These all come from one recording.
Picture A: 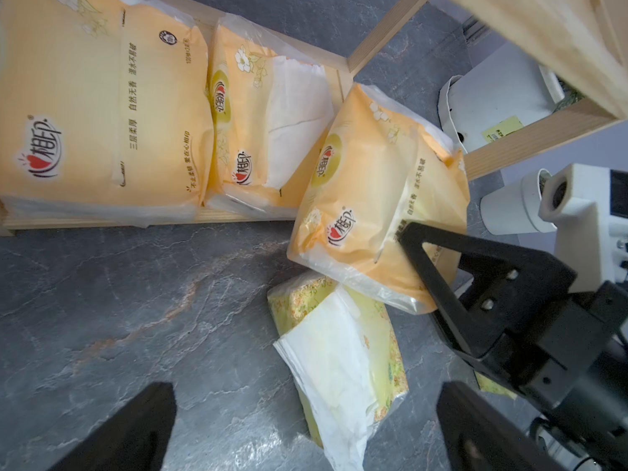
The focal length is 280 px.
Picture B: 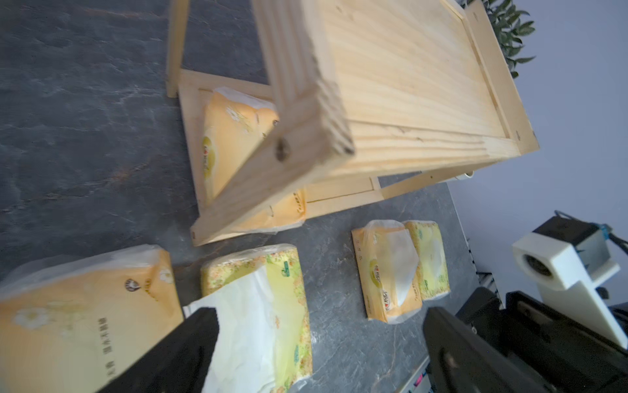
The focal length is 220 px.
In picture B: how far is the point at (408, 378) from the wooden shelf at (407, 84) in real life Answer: 42.0 cm
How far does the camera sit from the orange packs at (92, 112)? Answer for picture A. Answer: 14.1 cm
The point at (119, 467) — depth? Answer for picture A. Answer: 6.9 cm
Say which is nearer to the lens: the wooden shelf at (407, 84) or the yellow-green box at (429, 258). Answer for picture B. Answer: the wooden shelf
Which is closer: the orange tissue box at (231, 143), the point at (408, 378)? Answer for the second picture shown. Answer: the orange tissue box at (231, 143)
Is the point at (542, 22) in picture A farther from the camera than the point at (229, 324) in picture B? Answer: no
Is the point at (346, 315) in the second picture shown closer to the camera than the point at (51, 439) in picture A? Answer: no
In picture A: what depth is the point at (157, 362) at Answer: 18.9 cm
